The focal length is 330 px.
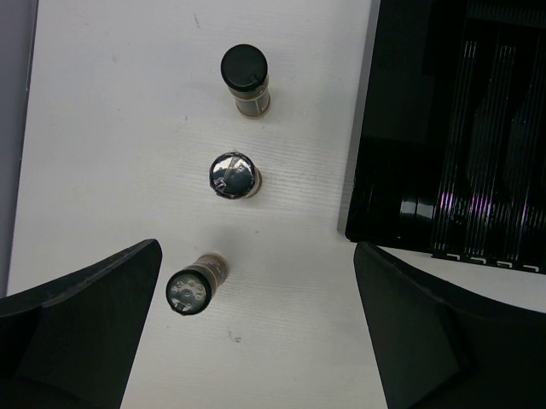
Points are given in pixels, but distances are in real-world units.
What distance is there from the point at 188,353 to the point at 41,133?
0.32m

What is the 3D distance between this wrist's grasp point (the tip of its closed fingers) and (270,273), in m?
0.25

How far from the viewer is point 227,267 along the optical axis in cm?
39.5

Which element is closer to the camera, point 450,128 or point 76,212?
point 450,128

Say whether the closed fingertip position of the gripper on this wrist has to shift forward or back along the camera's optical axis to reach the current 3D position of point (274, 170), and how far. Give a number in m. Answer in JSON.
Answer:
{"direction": "forward", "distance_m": 0.242}

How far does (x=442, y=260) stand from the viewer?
387 mm

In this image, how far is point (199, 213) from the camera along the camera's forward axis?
395 millimetres

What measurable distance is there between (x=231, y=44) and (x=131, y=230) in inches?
9.85

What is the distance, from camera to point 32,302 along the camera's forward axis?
3.03 inches

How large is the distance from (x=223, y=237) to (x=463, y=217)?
274 mm

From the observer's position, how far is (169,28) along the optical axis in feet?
1.29

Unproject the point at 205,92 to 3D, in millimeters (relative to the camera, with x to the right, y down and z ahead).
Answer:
(-76, -139, 392)

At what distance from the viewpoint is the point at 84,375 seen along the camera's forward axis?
0.09m

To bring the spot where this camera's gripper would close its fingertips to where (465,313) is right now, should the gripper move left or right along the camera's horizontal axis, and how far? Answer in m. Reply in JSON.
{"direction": "right", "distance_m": 0.047}

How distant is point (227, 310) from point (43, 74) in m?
0.36

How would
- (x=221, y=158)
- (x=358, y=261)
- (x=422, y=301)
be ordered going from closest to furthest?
(x=422, y=301) → (x=358, y=261) → (x=221, y=158)

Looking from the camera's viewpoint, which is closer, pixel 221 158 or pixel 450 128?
pixel 221 158

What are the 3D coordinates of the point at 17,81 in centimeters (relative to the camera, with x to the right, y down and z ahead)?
(-31.1, -15.8, 40.6)

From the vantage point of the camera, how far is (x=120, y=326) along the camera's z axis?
0.362ft

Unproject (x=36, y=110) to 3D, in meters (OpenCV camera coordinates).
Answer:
(-0.283, -0.121, 0.399)

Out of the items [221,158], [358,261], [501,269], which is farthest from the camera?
[501,269]

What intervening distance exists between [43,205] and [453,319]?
0.46 m

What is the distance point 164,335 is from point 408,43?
0.45 metres

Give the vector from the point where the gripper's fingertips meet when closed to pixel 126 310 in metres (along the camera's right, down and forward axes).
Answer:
(-0.044, 0.018, -0.035)

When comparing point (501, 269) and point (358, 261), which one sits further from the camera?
point (501, 269)

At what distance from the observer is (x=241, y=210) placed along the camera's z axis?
1.289 ft

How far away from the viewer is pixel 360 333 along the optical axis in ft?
1.28
